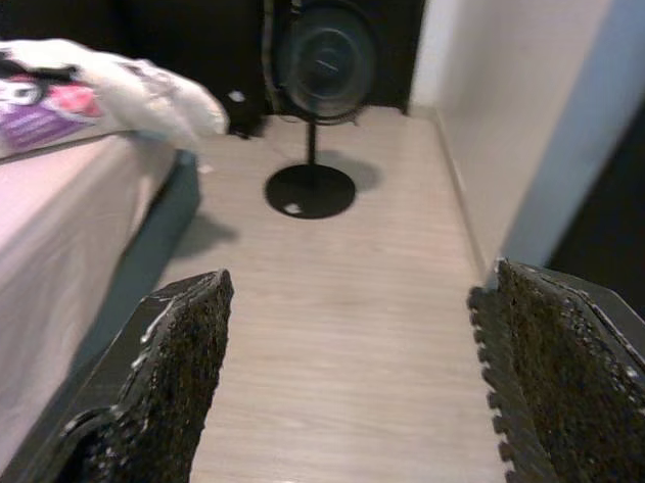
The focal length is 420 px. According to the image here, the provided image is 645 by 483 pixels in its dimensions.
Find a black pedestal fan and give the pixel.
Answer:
(320, 87)

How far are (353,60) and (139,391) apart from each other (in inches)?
46.72

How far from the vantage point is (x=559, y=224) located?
0.953 m

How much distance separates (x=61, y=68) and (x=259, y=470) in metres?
0.835

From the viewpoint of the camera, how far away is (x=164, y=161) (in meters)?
1.021

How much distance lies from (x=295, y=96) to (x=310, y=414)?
0.834 m

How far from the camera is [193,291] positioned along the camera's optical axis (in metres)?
0.086

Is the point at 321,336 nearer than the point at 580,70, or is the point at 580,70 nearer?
the point at 580,70

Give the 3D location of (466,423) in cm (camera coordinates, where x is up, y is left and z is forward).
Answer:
(-37.2, -29.4, 84.9)

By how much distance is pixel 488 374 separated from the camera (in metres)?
0.919

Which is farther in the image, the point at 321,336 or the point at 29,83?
the point at 321,336

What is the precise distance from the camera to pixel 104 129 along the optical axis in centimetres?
82.3

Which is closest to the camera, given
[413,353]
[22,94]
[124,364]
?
[124,364]

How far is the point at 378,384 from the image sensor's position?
0.907 metres

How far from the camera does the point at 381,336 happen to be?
39.30 inches

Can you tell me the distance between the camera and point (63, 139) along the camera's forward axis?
2.542 feet

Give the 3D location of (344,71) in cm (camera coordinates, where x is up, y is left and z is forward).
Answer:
(46.8, -6.1, 114.3)

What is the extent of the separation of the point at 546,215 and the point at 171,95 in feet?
2.845
